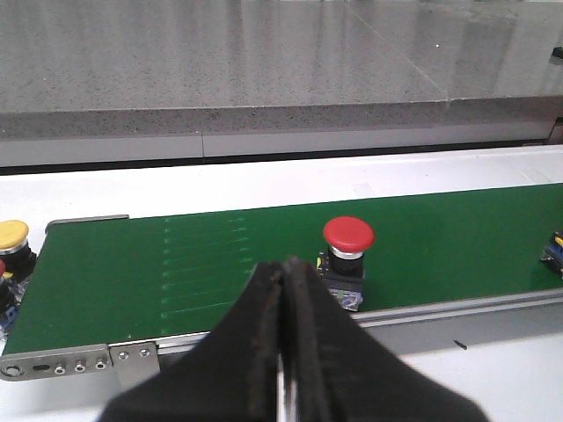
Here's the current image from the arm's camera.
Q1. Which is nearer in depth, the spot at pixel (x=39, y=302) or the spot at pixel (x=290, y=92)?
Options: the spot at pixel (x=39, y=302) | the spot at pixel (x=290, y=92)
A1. the spot at pixel (x=39, y=302)

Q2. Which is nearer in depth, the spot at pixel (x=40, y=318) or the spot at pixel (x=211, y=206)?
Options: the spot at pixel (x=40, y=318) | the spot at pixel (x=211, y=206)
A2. the spot at pixel (x=40, y=318)

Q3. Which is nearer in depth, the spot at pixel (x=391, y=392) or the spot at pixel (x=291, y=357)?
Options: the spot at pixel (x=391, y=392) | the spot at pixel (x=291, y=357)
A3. the spot at pixel (x=391, y=392)

